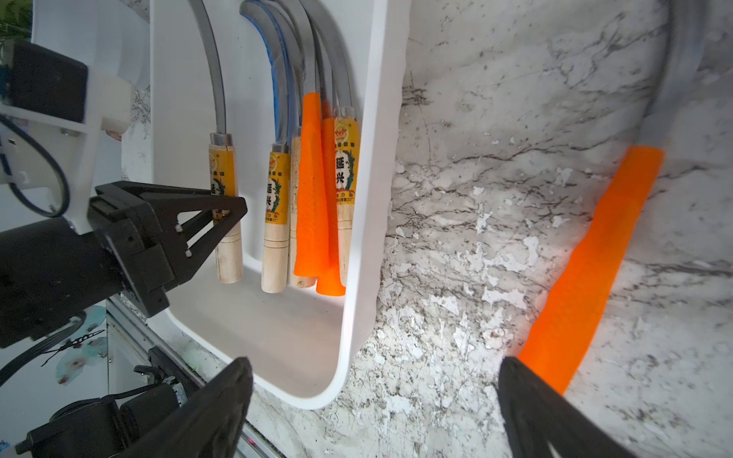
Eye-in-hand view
(1) What's the camera depth reading for the spot at pixel column 599, row 212? Don't use digits.
Solution: six inches
(2) What depth would a depth sensor at the camera report for the spot at pixel column 418, row 237? Don't use digits.
Solution: eight inches
(3) depth check: the spot at pixel column 526, row 340 beyond the spot at pixel column 345, row 421? Write 1 for yes and 0 for no.
Solution: 0
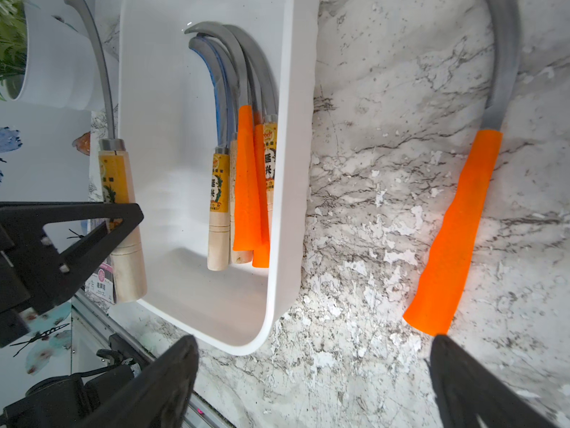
(4) What's the camera depth reading for the spot at pixel column 556, row 35? Don't use digits.
Solution: five inches
(5) What depth would a depth sensor at the camera report for the spot at pixel column 451, row 275? Don't use digits.
Solution: seven inches
(6) depth check: the spot at pixel column 347, row 262 beyond the spot at pixel column 460, row 184? Write 1 for yes and 0 for no.
Solution: 1
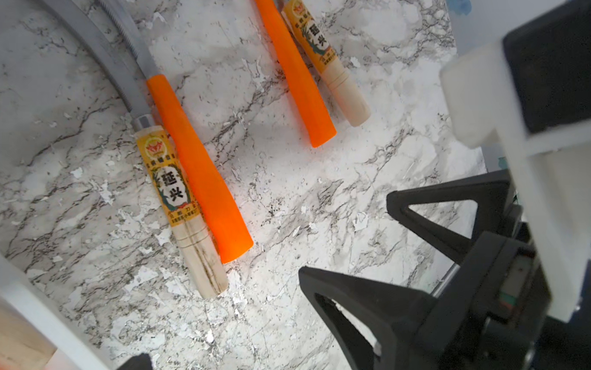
(7) What's the camera depth reading for the spot at pixel column 311, row 287? Don't use digits.
Solution: six inches
(8) What depth would a depth sensor at the camera report for the spot at pixel column 504, row 307? Don't use digits.
Solution: four inches
(9) depth check: the spot at pixel column 87, row 207 beyond the spot at pixel column 302, row 178? Write 1 for yes and 0 for no.
Solution: 0
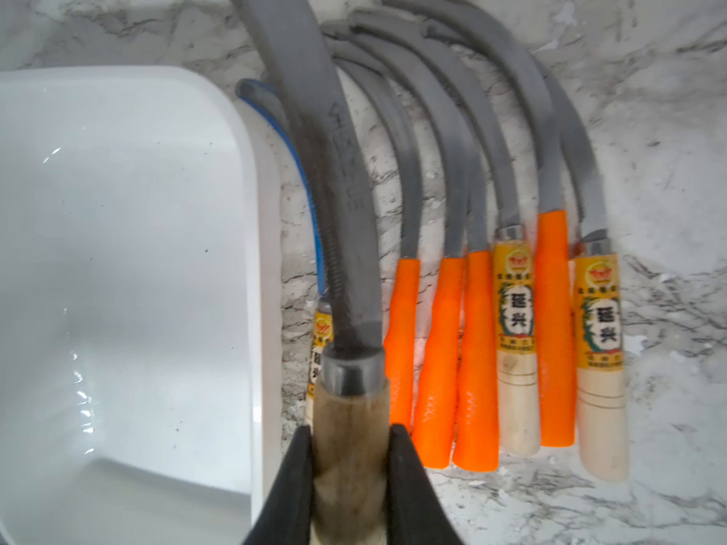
(10) What's the camera depth reading for the spot at pixel column 215, row 52? Don't use digits.
Solution: eight inches
(11) What depth would a depth sensor at the camera report for the spot at pixel column 103, row 186? Don't use digits.
Solution: nine inches
(12) depth check: the spot at pixel column 316, row 470 beyond the spot at pixel column 498, row 165? Write 1 for yes and 0 for no.
Solution: 0
